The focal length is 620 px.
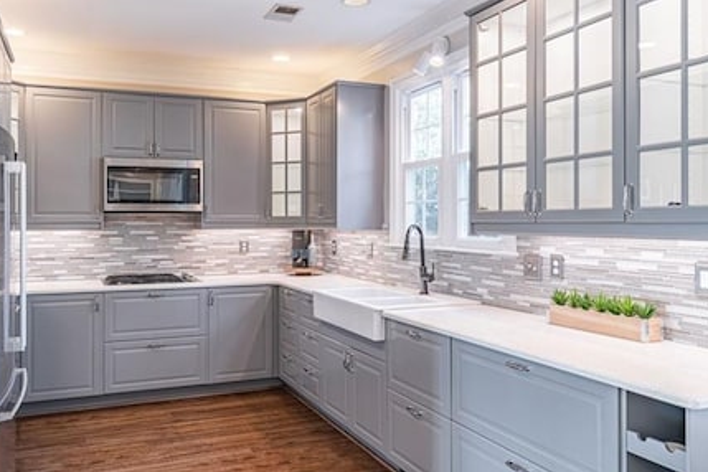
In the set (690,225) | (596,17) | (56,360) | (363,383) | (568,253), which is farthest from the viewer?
(56,360)

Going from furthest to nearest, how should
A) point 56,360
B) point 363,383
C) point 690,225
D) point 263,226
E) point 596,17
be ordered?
point 263,226 > point 56,360 > point 363,383 > point 596,17 > point 690,225

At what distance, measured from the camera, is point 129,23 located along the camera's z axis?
162 inches

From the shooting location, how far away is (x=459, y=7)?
12.1 ft

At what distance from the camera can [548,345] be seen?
2.37 meters

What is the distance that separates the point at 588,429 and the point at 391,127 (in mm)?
2899

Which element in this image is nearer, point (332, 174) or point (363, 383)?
point (363, 383)

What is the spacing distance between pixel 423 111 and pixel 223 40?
156 centimetres

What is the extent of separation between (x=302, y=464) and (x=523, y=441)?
59.7 inches

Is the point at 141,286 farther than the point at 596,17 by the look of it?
Yes

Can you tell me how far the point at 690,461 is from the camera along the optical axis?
1.73 m

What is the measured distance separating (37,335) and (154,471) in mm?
1524

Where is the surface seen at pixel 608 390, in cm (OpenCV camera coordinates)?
(78, 47, 196)

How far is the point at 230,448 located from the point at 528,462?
1990mm

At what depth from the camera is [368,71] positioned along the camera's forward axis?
4.85m

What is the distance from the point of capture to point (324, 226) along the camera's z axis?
475cm

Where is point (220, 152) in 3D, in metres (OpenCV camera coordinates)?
(-1.10, -0.68, 5.07)

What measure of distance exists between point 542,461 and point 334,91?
3.09m

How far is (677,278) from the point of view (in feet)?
7.96

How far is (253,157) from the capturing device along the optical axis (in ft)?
17.0

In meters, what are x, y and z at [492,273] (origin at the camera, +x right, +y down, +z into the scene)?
(0.75, 0.20, 3.46)

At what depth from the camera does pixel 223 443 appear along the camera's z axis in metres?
3.74

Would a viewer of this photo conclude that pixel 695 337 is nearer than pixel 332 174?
Yes
